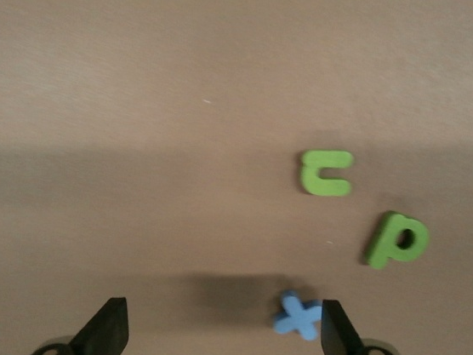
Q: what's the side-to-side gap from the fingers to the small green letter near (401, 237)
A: Right: 9.6 centimeters
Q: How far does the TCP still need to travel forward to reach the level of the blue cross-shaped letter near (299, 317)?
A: 1.8 centimeters
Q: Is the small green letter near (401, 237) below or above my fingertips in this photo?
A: Above
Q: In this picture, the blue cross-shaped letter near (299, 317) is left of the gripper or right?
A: Right
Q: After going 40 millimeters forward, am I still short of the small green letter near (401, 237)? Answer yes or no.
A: No
